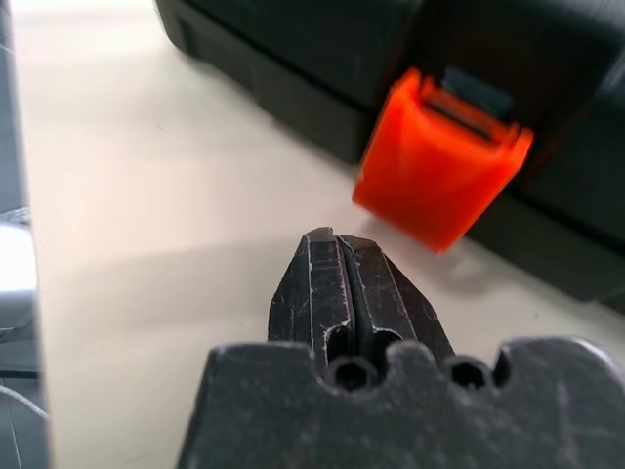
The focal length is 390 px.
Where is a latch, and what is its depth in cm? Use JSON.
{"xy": [439, 162], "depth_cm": 7.9}
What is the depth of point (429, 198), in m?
0.09
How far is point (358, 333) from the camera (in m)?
0.06
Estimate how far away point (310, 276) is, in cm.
7.2
